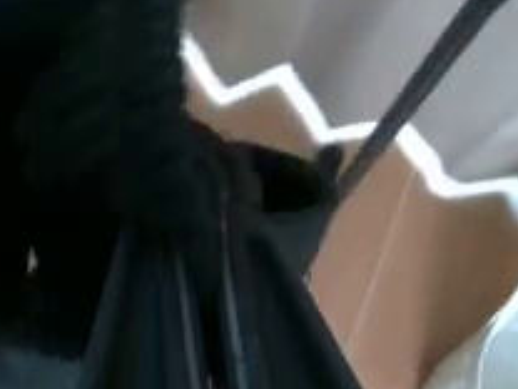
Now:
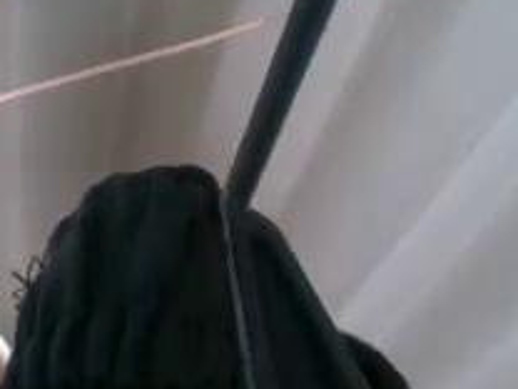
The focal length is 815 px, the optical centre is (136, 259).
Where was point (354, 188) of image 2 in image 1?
out of view
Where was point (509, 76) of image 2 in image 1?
out of view
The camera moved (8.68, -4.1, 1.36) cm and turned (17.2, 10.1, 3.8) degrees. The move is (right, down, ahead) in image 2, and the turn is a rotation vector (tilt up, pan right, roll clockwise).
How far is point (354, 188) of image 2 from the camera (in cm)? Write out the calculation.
In image 1: out of view, so can't triangulate
Depth by eye: about 84.8 cm
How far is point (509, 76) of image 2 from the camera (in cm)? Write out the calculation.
In image 1: out of view, so can't triangulate
Depth by eye: about 66.5 cm
